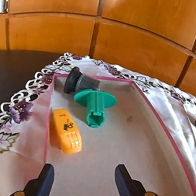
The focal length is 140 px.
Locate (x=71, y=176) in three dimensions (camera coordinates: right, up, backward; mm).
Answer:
(-31, -94, -153)

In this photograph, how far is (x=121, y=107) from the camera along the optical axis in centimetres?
29.6

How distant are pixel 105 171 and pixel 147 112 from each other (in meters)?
0.158

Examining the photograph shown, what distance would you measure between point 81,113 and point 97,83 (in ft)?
0.221

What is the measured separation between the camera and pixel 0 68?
379mm

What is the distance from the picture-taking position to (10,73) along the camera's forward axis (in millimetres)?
351

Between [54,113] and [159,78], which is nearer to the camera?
[54,113]

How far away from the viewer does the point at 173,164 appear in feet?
0.619

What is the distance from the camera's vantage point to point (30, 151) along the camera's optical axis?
0.171 meters

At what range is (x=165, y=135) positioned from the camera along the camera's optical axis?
221 mm

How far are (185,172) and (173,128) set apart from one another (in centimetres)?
14.2

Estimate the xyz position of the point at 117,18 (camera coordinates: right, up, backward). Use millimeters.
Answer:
(77, 297, -468)

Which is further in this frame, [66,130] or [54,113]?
[54,113]

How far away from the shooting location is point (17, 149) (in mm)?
168

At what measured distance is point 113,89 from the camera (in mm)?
350

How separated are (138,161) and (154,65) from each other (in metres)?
0.451

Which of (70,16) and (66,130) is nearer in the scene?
(66,130)
